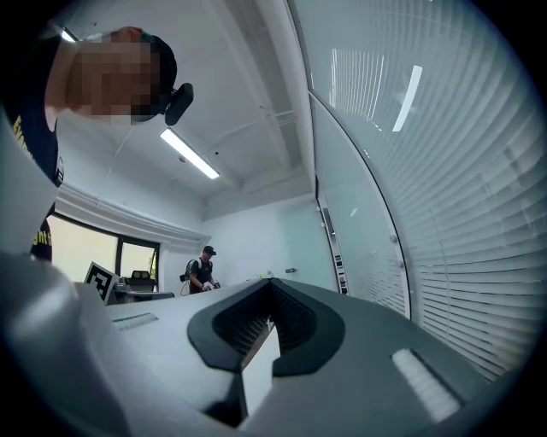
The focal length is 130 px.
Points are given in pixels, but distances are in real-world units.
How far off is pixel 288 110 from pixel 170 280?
4.26 meters

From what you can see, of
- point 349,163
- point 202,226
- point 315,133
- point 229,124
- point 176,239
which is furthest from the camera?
point 202,226

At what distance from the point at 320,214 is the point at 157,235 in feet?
11.63

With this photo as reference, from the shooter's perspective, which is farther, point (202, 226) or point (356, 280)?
point (202, 226)

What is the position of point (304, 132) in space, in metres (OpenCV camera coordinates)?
(0.465, -1.192, 1.645)

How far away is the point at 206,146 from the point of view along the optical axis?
2.31 m

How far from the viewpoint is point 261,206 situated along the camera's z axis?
3053 mm

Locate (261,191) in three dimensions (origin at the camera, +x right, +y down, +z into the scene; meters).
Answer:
(-0.265, -0.597, 3.215)

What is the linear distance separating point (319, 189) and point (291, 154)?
4.135 feet

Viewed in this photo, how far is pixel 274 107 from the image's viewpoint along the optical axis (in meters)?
1.89

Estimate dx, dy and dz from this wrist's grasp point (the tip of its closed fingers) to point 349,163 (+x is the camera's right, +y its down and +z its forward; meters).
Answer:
(0.453, -0.351, 0.540)

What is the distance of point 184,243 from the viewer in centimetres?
292.0

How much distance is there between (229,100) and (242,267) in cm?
323.7

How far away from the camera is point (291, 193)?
9.564ft

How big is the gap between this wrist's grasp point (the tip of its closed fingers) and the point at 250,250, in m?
2.81

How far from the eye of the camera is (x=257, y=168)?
10.684ft

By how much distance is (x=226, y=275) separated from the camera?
277.6 centimetres

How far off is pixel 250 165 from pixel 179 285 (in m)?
3.40

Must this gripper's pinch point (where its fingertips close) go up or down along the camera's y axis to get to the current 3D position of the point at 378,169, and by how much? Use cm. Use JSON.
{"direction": "up", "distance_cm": 23.8}

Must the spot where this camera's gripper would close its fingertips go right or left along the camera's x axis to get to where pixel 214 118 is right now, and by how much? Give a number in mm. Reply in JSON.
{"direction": "left", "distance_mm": 1004}

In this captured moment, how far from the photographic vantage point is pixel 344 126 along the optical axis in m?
0.57

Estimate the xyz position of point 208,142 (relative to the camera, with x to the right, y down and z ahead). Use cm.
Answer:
(-129.6, -147.5, 223.7)

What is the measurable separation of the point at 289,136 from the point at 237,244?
2.71 metres

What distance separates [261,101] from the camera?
5.286 ft

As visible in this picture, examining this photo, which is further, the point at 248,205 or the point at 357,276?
the point at 248,205

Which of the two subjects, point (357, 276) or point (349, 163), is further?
point (357, 276)

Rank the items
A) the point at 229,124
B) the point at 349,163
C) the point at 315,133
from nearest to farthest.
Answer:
the point at 349,163
the point at 315,133
the point at 229,124
